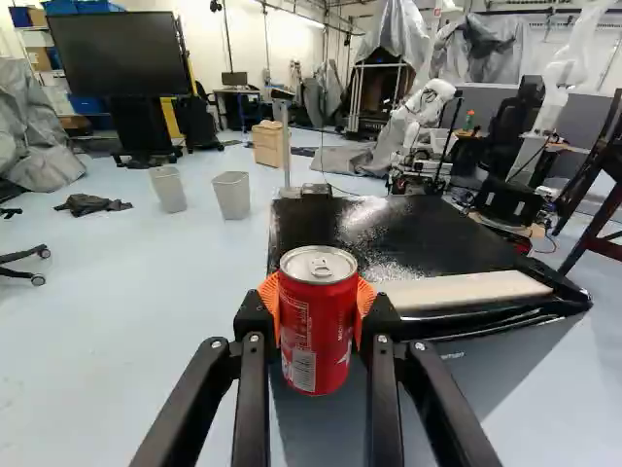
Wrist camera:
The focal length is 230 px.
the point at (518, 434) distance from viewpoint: 3 ft
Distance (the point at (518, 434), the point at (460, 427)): 4 ft
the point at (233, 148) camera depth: 16 ft
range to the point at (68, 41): 8 ft
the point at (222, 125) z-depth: 22 ft
